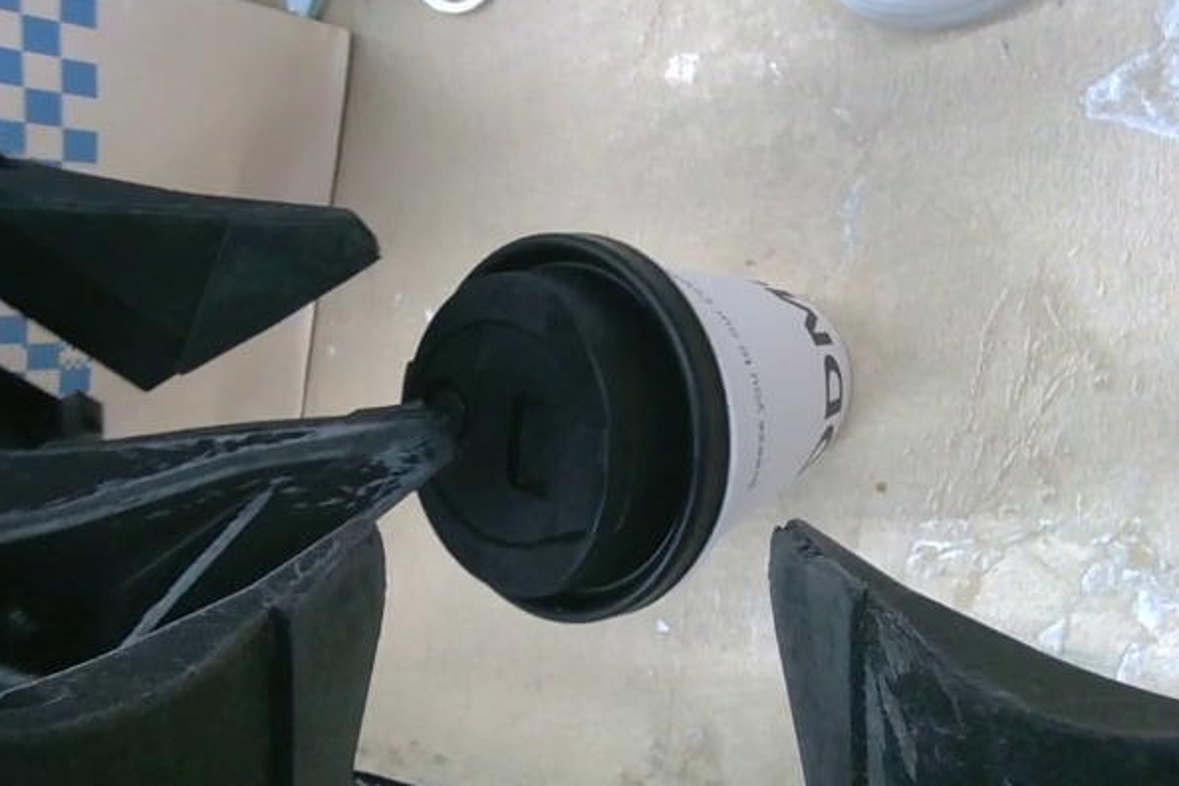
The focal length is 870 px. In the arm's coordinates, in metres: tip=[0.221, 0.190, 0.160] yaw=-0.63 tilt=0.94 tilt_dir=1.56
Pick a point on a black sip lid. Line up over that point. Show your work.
Black sip lid: at (566, 376)
Going straight down, the gripper lands at: (696, 496)
Gap right in the image ≈ -0.022 m
Gap up in the image ≈ 0.025 m
Image right, in the arm's axes = (cos(yaw), sin(yaw)) = (cos(-0.63), sin(-0.63)) = (0.808, -0.589)
Image up, in the arm's axes = (-sin(yaw), cos(yaw)) = (0.589, 0.808)
Move = gap right * image right + gap up * image up = -0.022 * (0.808, -0.589) + 0.025 * (0.589, 0.808) = (-0.003, 0.033) m
New position = tip + move = (0.221, 0.190) + (-0.003, 0.033) = (0.218, 0.223) m
Length of the move = sqrt((-0.003)^2 + 0.033^2) = 0.033 m
Lined up to begin with (within 0.02 m)? 0.033 >= 0.02, so no
